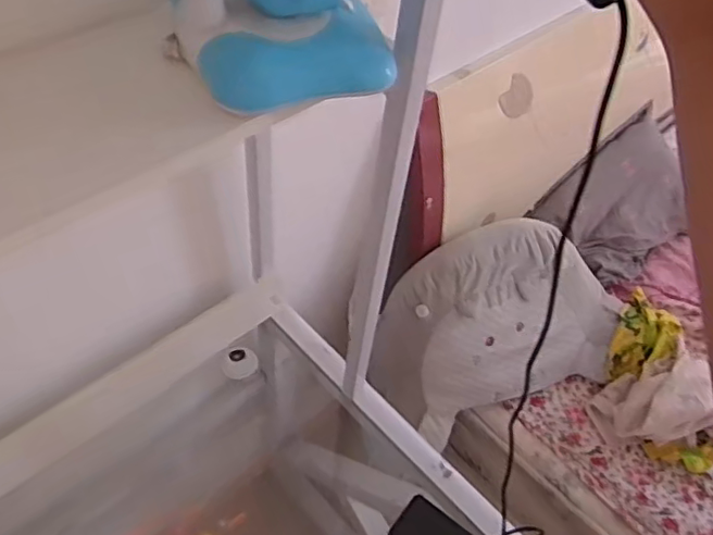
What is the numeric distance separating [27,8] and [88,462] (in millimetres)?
918

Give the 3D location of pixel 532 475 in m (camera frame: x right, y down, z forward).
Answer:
(0.331, 0.393, 1.200)

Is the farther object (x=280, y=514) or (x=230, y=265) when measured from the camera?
(x=280, y=514)

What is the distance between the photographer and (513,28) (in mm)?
1018

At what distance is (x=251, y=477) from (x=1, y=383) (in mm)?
755

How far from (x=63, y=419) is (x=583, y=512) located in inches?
37.79

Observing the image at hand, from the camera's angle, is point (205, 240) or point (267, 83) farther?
point (205, 240)

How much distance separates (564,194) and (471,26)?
533mm

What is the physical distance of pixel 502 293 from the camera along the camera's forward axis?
1194 mm

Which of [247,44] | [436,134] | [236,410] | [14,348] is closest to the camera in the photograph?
[247,44]

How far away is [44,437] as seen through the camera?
1.159 meters

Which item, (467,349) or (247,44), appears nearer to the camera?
(247,44)

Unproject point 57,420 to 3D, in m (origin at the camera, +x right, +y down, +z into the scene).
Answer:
(-0.544, 0.278, 1.172)

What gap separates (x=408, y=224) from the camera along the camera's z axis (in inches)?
46.45

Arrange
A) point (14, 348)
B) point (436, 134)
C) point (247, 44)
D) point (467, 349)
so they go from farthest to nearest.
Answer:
point (467, 349), point (436, 134), point (14, 348), point (247, 44)

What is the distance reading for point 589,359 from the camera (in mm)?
1275

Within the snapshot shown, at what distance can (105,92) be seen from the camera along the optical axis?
602 millimetres

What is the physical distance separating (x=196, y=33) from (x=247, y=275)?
559 mm

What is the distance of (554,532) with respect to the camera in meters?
1.217

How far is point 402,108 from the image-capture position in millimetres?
573

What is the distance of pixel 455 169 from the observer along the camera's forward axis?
4.592ft

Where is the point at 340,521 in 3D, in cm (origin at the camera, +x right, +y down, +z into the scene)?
(-3.5, 57.0, 143.5)

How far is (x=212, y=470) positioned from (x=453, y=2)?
101.7 centimetres
